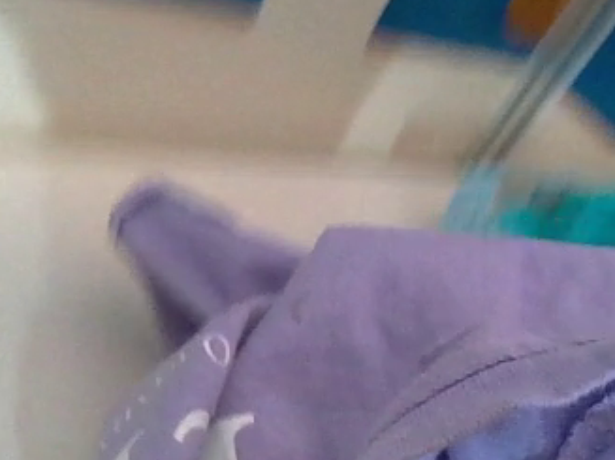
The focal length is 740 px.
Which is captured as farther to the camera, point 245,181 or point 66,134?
point 245,181

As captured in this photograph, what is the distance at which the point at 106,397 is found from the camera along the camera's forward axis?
0.422 meters

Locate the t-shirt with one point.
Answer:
(533, 374)

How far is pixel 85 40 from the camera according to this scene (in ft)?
1.749

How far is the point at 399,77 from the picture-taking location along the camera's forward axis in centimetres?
73.8

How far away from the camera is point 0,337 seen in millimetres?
422

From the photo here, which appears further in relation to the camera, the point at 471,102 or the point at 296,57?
the point at 471,102

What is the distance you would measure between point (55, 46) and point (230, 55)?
0.140m

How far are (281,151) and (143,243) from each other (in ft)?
1.059

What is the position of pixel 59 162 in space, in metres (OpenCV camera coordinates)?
(-0.182, -0.049, 0.558)

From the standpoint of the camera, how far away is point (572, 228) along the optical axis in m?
0.664

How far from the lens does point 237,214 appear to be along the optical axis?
609 millimetres

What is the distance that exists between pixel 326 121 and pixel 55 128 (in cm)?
26.2

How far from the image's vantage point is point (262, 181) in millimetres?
661

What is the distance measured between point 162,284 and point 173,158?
0.240 metres

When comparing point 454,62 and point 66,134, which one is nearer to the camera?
point 66,134

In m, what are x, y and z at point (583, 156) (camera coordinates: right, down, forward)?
(0.312, -0.083, 0.825)

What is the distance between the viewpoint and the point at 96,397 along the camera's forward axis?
419 millimetres
